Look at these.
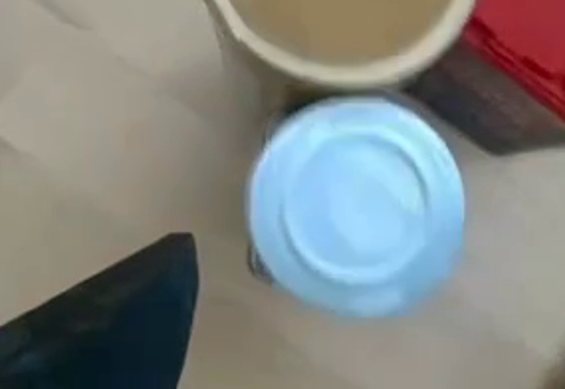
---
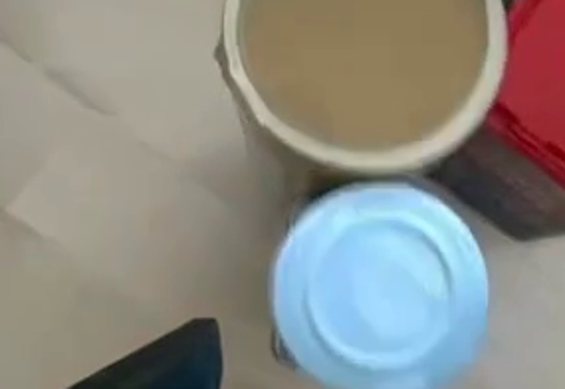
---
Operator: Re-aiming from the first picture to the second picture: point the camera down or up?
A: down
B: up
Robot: B
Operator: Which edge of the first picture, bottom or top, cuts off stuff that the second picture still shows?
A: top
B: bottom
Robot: A
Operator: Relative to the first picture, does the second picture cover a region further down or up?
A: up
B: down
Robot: A
